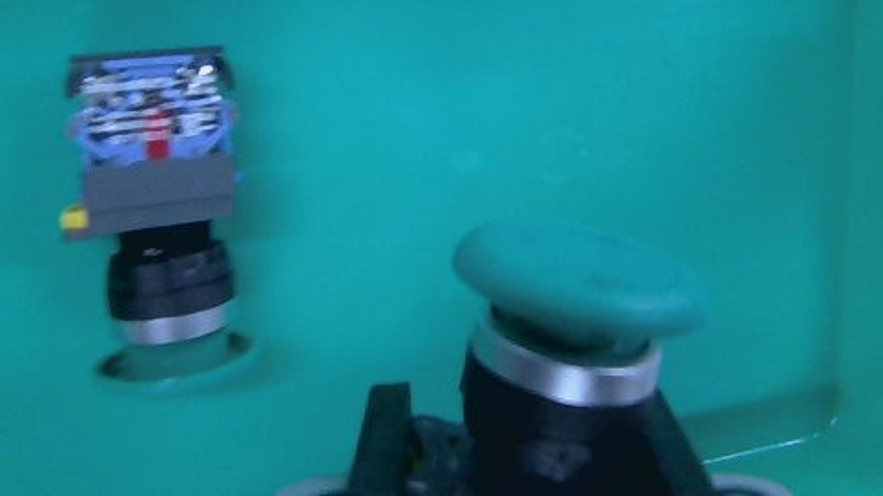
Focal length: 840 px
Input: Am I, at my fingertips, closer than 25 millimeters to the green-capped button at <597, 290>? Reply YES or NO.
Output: NO
